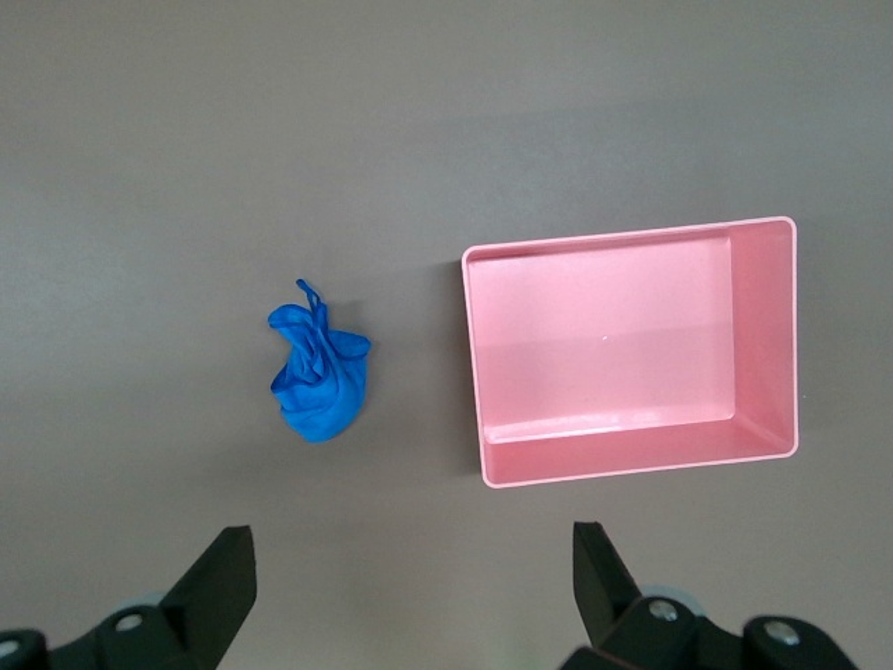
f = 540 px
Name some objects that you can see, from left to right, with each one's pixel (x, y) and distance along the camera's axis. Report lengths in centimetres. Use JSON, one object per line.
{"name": "blue cloth bag", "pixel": [320, 390], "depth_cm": 58.3}
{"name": "pink plastic bin", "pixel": [593, 356], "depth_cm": 62.5}

